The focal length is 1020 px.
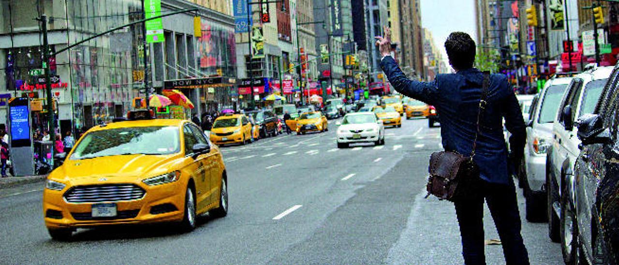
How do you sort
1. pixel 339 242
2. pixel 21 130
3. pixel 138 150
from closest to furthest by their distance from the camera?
pixel 339 242 < pixel 138 150 < pixel 21 130

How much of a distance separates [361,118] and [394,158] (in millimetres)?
12098

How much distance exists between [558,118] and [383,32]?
4.85 meters

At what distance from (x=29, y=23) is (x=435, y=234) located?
161ft

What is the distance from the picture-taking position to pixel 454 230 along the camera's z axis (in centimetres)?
1224

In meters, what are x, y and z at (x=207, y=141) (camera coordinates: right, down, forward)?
(-1.48, 0.14, 14.89)

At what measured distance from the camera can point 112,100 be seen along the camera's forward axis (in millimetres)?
62719

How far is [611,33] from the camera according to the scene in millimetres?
61469

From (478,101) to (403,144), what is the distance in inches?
1343

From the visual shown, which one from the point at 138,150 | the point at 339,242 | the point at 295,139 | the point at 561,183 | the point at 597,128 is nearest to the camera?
the point at 597,128

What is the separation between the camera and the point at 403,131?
2189 inches

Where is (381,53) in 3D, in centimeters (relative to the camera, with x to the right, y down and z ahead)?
(49, -53, 693)

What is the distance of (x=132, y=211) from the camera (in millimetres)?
12320

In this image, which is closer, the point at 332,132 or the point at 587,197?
the point at 587,197

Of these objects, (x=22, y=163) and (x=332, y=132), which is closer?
(x=22, y=163)

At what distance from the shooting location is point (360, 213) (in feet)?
48.4

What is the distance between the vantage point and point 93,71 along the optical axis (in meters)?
59.8

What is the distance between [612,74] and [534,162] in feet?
18.4

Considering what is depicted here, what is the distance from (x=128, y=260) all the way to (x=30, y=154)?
2408 cm

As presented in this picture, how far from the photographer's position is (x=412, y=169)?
24.6 meters

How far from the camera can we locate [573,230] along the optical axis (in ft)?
25.6

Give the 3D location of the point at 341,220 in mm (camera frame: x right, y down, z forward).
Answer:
(426, 1188, 13758)

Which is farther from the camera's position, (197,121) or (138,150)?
(197,121)
